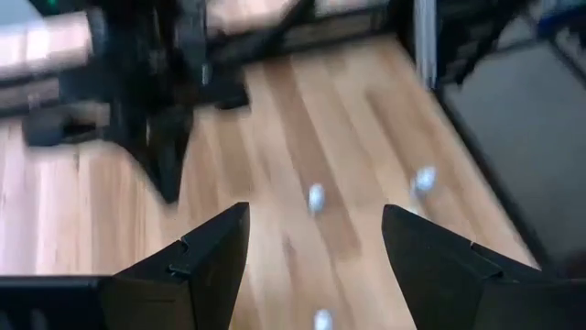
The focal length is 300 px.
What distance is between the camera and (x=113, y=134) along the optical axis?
0.25 meters

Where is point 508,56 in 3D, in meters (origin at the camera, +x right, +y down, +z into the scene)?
(1.154, -0.604, 1.586)

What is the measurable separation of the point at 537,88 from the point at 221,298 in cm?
193.4

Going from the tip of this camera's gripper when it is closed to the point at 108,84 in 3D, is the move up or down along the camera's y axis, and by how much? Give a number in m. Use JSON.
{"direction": "up", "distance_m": 0.081}

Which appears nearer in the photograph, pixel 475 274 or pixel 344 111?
pixel 475 274

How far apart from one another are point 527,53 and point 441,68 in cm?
147.3

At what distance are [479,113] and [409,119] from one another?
48.77 inches

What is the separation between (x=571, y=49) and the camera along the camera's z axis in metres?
1.60

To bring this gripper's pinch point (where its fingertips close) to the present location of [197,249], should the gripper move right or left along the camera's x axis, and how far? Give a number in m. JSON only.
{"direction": "left", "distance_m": 0.033}

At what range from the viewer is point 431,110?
16.78 inches

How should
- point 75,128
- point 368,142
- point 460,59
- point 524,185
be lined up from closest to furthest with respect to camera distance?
point 75,128 → point 368,142 → point 460,59 → point 524,185

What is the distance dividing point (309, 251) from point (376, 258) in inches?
3.03

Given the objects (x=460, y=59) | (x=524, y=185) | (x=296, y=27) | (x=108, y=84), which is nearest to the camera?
(x=108, y=84)

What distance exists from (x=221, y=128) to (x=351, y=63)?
225mm

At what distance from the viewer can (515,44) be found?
5.325 ft

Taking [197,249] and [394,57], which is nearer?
[197,249]

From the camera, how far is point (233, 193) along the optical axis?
366 mm

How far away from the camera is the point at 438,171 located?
1.257 feet

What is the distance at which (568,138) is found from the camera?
135.8cm

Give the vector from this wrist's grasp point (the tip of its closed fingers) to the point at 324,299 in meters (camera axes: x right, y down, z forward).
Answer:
(0.021, 0.121, 0.207)

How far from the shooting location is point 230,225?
0.08 meters

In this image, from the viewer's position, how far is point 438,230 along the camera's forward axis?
8.4cm

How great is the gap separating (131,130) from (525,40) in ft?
6.87

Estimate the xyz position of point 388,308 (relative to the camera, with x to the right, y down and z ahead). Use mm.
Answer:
(99, 149, 313)

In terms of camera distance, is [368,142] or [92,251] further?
[368,142]

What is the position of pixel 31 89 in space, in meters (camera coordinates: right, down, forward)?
(-0.381, -0.114, 0.424)

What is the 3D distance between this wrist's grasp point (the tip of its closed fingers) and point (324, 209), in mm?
253
